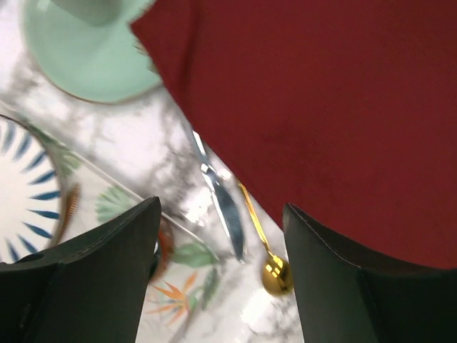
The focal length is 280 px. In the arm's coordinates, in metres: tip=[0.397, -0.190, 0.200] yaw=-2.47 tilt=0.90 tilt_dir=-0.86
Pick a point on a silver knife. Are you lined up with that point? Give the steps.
Silver knife: at (224, 203)
Going straight down, the gripper lands at: (233, 195)
Offset right in the image ≈ -0.010 m
Offset up in the image ≈ -0.010 m
Image right, in the arm's axes = (cos(yaw), sin(yaw)) = (cos(-2.47), sin(-2.47)) = (-0.783, -0.622)
Image up, in the arm's axes = (-sin(yaw), cos(yaw)) = (0.622, -0.783)
Move = offset right × image right + offset up × image up = -0.010 × (-0.783, -0.622) + (-0.010) × (0.622, -0.783) = (0.002, 0.014) m
Goal = tip + move = (0.397, -0.190) + (0.002, 0.014) = (0.399, -0.176) m
Distance to move = √(0.002² + 0.014²) = 0.014 m
Lined up (within 0.02 m)? 0.014 < 0.02, so yes
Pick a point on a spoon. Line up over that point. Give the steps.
Spoon: at (276, 273)
Going straight down, the gripper lands at: (233, 195)
Offset right in the image ≈ 0.050 m
Offset up in the image ≈ -0.090 m
Image right, in the arm's axes = (cos(yaw), sin(yaw)) = (cos(-2.47), sin(-2.47)) = (-0.783, -0.622)
Image up, in the arm's axes = (-sin(yaw), cos(yaw)) = (0.622, -0.783)
Move = offset right × image right + offset up × image up = 0.050 × (-0.783, -0.622) + (-0.090) × (0.622, -0.783) = (-0.095, 0.039) m
Goal = tip + move = (0.397, -0.190) + (-0.095, 0.039) = (0.302, -0.151) m
Distance to move = √((-0.095)² + 0.039²) = 0.103 m
Lined up before the move (within 0.02 m)? 0.103 ≥ 0.02, so no
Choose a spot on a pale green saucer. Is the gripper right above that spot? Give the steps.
Pale green saucer: at (94, 62)
Going straight down, the gripper lands at: (233, 195)
Offset right in the image ≈ -0.163 m
Offset up in the image ≈ 0.156 m
Image right, in the arm's axes = (cos(yaw), sin(yaw)) = (cos(-2.47), sin(-2.47)) = (-0.783, -0.622)
Image up, in the arm's axes = (-sin(yaw), cos(yaw)) = (0.622, -0.783)
Move = offset right × image right + offset up × image up = -0.163 × (-0.783, -0.622) + 0.156 × (0.622, -0.783) = (0.225, -0.021) m
Goal = tip + move = (0.397, -0.190) + (0.225, -0.021) = (0.622, -0.211) m
Distance to move = √(0.225² + (-0.021)²) = 0.226 m
Lined up (within 0.02 m)? 0.226 ≥ 0.02, so no
